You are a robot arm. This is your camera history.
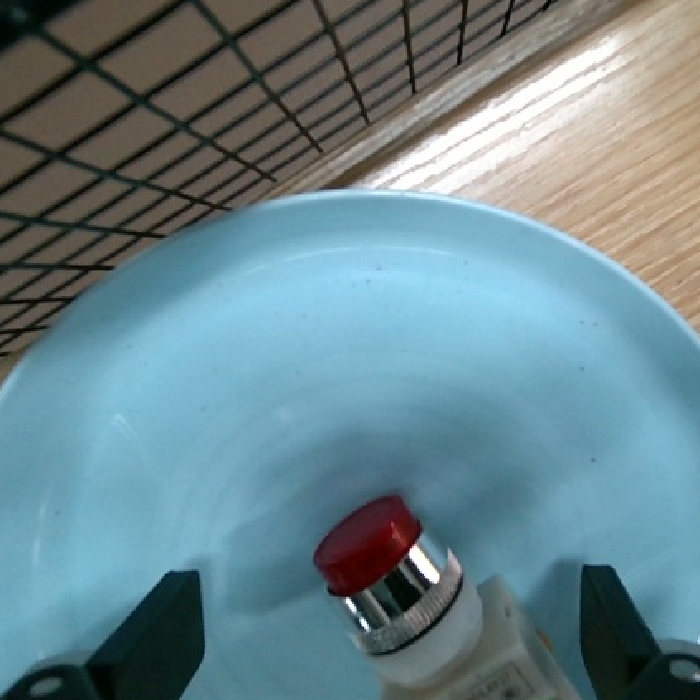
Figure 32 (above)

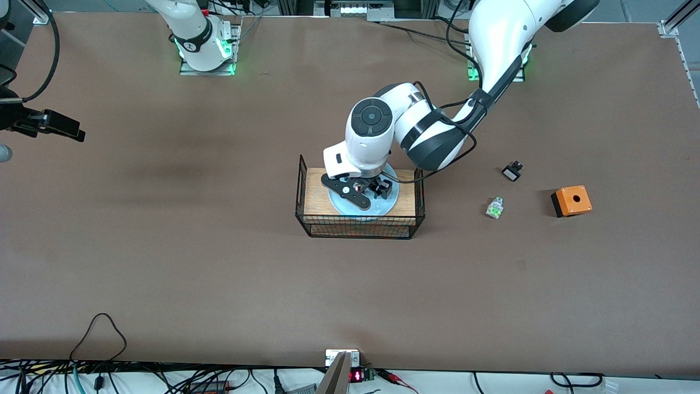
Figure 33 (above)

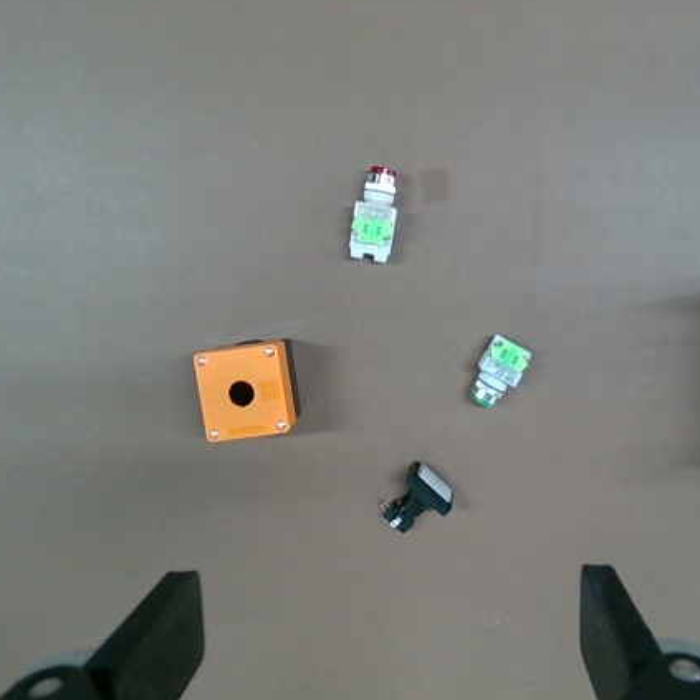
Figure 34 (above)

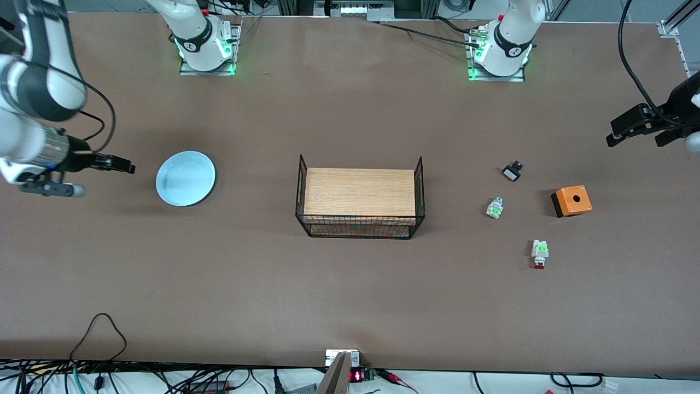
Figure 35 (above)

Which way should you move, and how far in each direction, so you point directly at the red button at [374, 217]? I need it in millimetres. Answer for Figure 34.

44 left, 134 up

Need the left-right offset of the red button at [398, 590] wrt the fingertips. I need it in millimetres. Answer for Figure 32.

3 right

